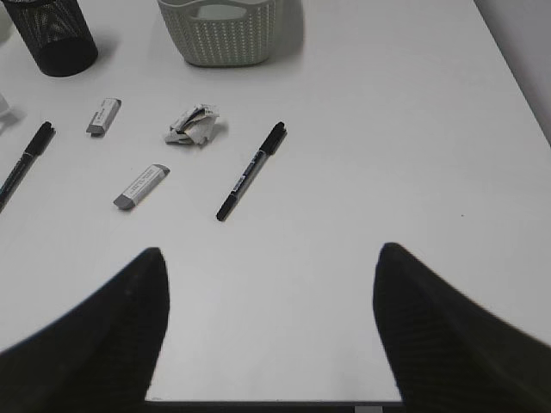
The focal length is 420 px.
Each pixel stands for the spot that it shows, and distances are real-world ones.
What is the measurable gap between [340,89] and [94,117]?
289mm

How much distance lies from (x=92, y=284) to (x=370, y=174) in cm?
28.0

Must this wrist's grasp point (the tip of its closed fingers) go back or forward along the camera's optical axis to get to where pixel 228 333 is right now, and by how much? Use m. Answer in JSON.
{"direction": "forward", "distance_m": 0.217}

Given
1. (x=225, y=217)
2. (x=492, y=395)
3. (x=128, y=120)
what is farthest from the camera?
(x=128, y=120)

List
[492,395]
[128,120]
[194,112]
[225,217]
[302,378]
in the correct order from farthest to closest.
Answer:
1. [128,120]
2. [194,112]
3. [225,217]
4. [302,378]
5. [492,395]

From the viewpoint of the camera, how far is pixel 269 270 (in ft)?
1.213

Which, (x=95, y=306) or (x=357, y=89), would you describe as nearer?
(x=95, y=306)

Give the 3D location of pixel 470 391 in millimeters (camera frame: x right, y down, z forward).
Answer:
(31, 32, 69)

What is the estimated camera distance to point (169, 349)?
1.090 feet

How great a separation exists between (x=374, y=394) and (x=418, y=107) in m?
0.316

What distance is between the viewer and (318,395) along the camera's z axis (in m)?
0.309

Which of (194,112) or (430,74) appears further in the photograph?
(430,74)

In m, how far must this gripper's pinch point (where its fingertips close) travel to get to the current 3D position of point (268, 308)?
0.239

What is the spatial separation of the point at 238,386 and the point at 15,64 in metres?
0.513

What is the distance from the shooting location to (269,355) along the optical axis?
0.327 metres

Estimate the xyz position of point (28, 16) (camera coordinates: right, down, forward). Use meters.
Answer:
(-0.283, -0.199, 0.485)

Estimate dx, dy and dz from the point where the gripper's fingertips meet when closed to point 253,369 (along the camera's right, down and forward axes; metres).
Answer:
(-0.017, 0.110, 0.200)

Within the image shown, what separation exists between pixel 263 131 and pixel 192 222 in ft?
0.450

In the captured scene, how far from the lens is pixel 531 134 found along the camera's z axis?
45.5 cm

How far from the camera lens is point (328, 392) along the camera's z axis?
12.20 inches

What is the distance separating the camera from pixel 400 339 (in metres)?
0.102

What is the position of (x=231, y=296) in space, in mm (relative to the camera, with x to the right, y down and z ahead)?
(-39, 89, 357)

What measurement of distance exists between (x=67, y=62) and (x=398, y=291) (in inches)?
22.00

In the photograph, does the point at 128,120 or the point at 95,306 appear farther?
the point at 128,120

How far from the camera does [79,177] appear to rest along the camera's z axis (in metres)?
0.443

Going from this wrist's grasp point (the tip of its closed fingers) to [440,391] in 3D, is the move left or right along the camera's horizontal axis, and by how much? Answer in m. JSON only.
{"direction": "right", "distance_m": 0.032}

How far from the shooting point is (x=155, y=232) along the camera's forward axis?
1.307 feet
